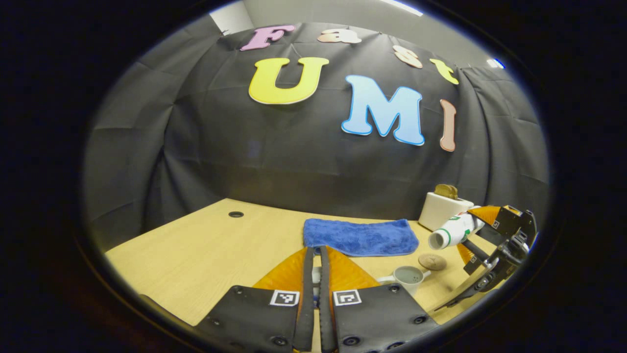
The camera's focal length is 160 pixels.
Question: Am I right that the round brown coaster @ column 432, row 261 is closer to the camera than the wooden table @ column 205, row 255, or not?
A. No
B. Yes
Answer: A. No

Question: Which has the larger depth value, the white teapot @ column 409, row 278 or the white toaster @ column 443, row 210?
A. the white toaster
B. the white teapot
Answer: A. the white toaster

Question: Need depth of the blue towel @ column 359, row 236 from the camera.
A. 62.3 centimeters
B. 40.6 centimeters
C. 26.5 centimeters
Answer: B. 40.6 centimeters

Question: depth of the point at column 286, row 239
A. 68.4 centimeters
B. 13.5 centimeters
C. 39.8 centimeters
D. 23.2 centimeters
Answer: C. 39.8 centimeters

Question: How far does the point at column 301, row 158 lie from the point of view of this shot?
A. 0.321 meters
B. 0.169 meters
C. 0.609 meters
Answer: C. 0.609 meters

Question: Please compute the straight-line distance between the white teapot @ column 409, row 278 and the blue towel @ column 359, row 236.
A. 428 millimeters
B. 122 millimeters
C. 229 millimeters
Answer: C. 229 millimeters

